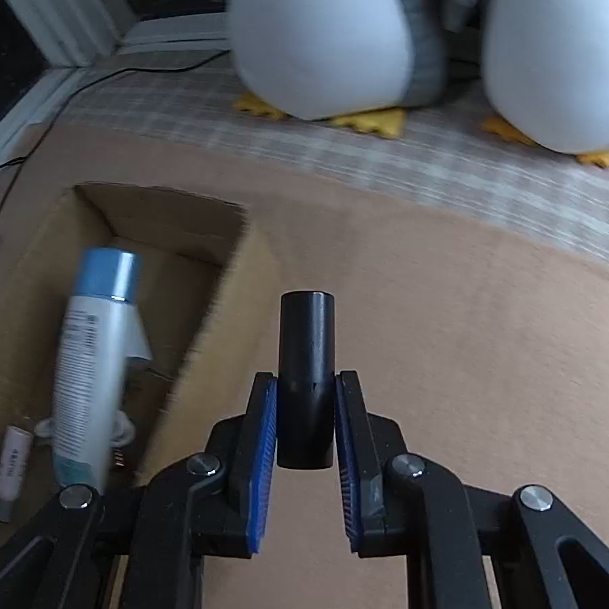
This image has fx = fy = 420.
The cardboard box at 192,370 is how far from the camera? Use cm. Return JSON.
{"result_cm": 17.3}

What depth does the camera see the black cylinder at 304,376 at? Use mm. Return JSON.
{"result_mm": 116}

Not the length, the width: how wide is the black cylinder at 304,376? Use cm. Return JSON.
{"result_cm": 1.6}

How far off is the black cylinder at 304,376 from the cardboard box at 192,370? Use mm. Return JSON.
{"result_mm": 75}

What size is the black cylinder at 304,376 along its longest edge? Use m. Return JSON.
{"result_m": 0.052}

